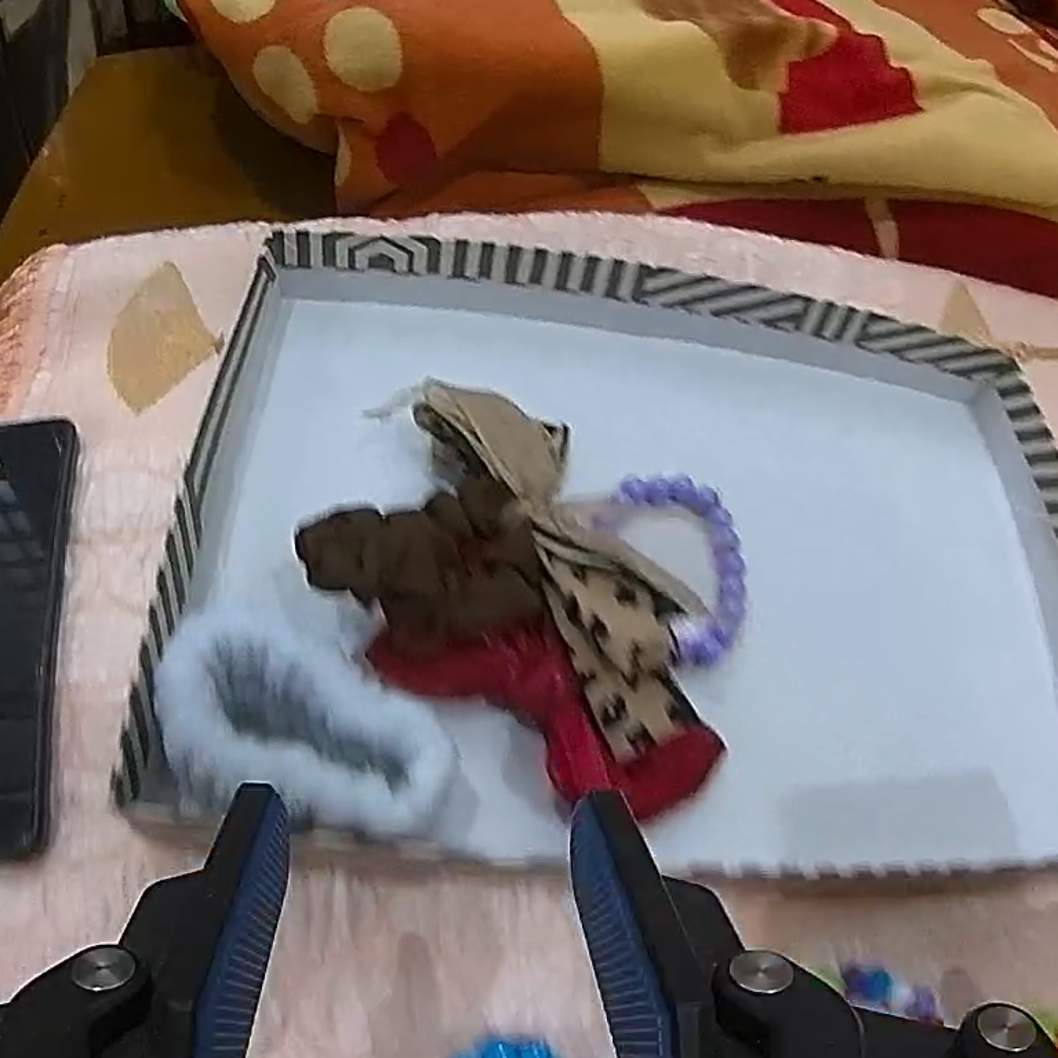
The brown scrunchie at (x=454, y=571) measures 3.7 centimetres across.
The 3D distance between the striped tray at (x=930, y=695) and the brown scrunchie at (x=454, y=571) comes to 17.5 centimetres.
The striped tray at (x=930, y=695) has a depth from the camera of 25.9 centimetres.
